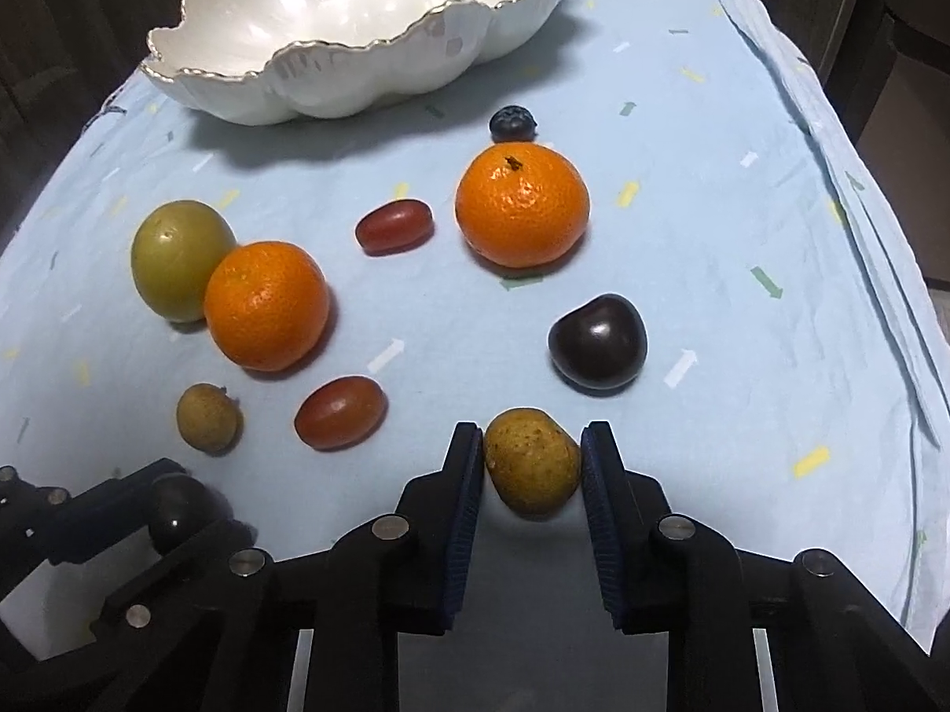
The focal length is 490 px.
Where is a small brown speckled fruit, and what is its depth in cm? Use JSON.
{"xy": [532, 459], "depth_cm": 11.0}
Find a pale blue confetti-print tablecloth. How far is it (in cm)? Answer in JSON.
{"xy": [721, 252], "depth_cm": 17.3}
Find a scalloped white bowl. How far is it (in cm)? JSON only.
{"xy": [366, 8], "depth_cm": 30.6}
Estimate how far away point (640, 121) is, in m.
0.220
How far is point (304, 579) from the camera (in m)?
0.067
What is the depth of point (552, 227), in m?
0.155
